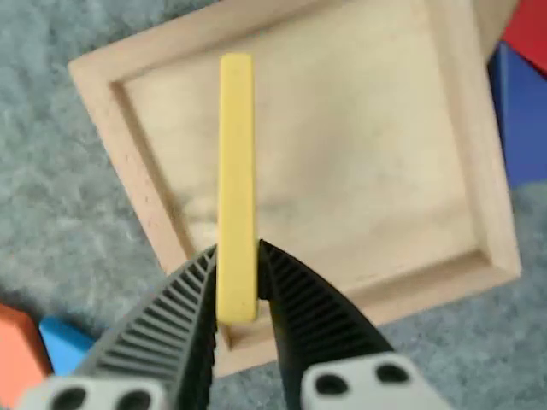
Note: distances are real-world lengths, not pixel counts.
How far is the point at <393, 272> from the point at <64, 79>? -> Around 5.4 inches.
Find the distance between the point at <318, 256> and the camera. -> It's about 5.9 inches away.
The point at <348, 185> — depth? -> That's 5.6 inches.
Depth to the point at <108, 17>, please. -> 5.0 inches from the camera.
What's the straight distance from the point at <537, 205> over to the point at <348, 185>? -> roughly 2.9 inches
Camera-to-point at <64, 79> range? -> I'd estimate 5.1 inches.
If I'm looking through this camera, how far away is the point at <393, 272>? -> I'd estimate 6.0 inches.
